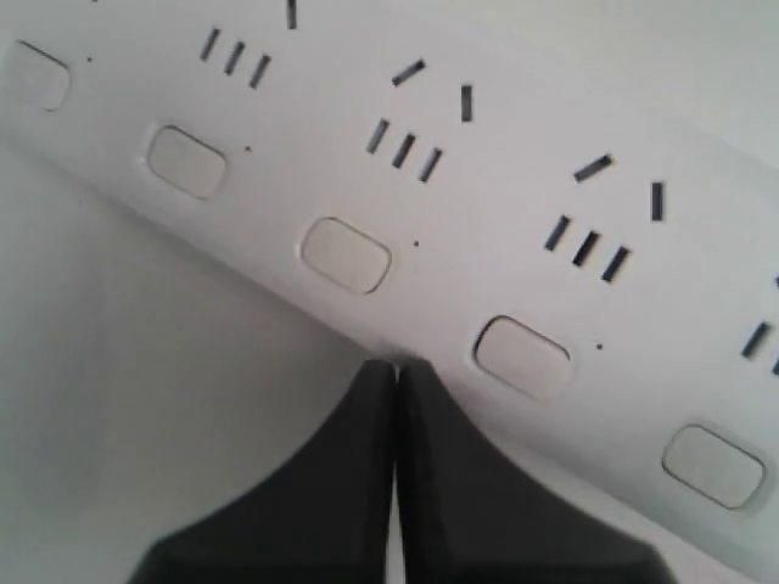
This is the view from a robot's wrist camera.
The estimated length of one of the switches is 2 centimetres.
Seen from the camera, the switches lie at a depth of 13 centimetres.
